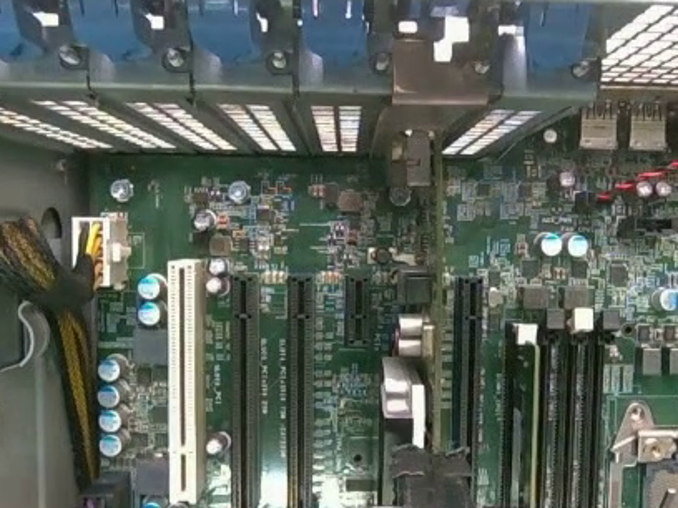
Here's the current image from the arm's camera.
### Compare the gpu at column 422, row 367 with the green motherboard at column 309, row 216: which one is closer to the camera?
gpu

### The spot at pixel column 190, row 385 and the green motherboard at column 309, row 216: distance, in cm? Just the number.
7.4

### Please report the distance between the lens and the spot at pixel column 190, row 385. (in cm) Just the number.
23.4

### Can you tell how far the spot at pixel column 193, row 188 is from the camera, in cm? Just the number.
24.2

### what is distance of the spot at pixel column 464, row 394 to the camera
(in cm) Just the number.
23.8

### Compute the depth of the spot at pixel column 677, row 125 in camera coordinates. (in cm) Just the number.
22.3

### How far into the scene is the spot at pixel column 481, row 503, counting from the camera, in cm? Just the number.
24.0

